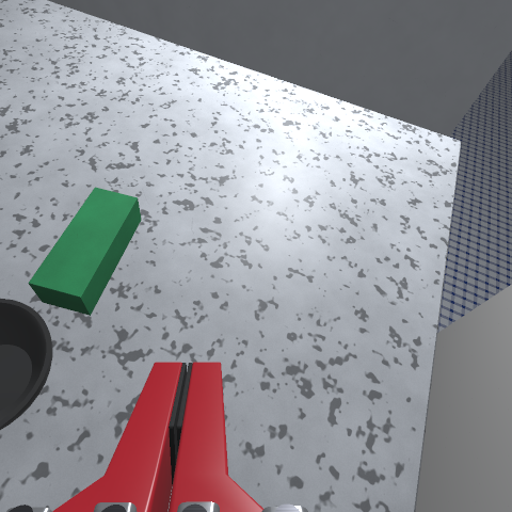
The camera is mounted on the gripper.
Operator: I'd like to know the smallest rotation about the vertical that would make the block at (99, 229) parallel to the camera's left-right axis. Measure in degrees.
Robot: 79 degrees.
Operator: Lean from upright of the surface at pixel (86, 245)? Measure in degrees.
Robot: 90 degrees.
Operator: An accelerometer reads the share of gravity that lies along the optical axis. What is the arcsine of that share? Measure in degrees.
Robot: 53 degrees.
